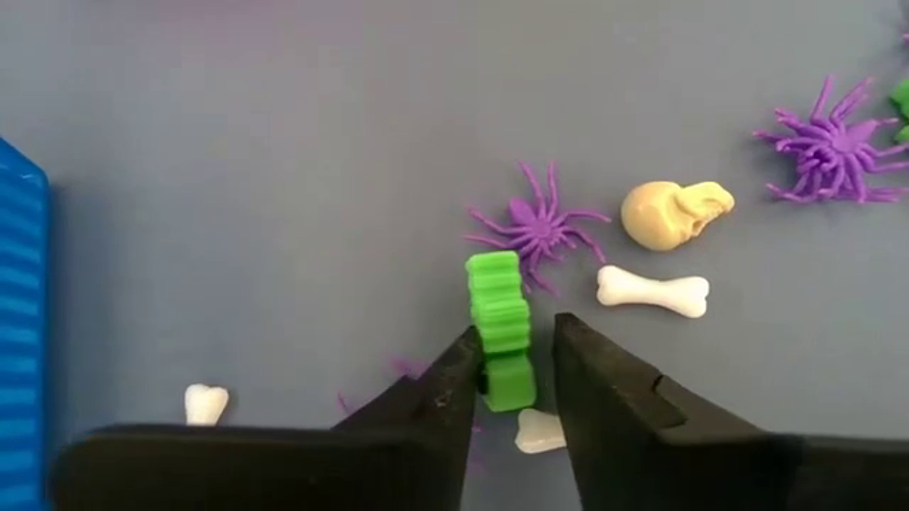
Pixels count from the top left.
Prompt: Planning a pinch grasp on the skull: how wide is it?
Response: 0.6 inches

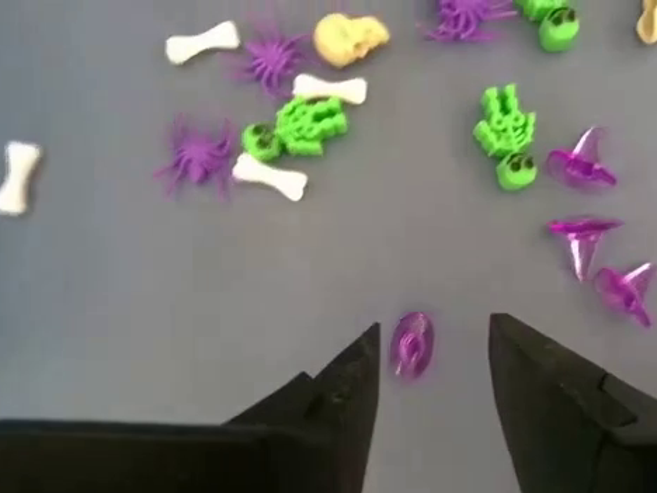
Prompt: Planning a pinch grasp on the small purple trinket seen at column 413, row 334: how wide is it?
Response: 0.6 inches

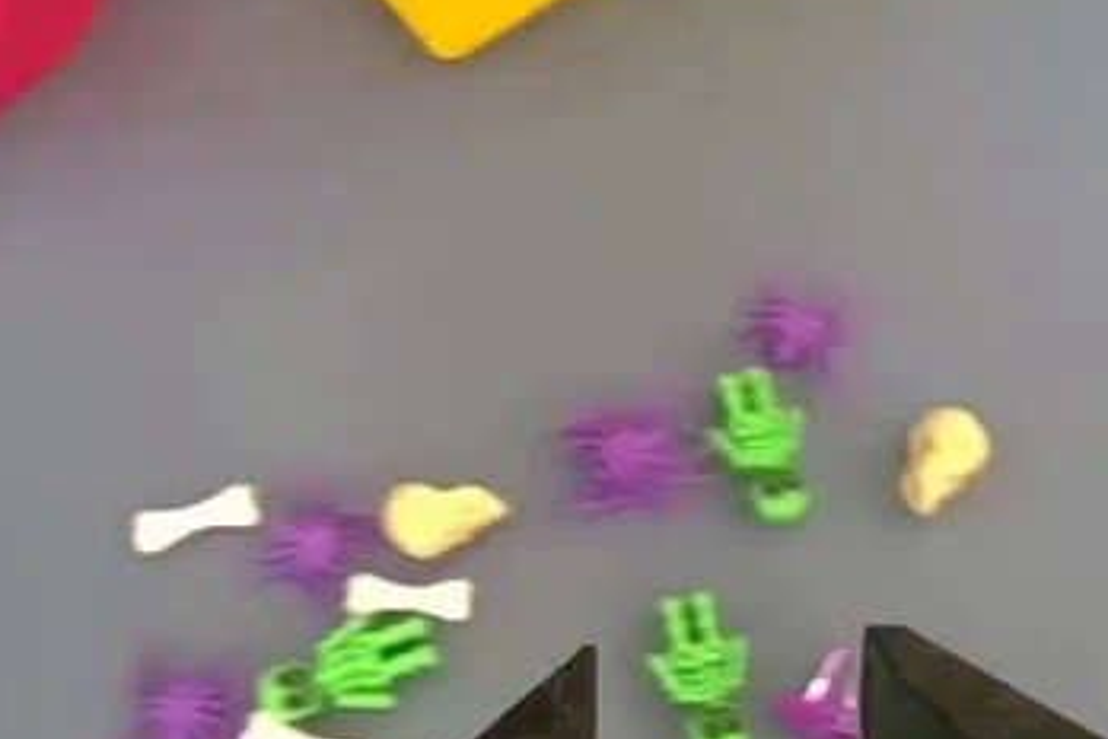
Prompt: Planning a pinch grasp on the purple spider seen at column 797, row 323: how wide is it?
Response: 0.9 inches

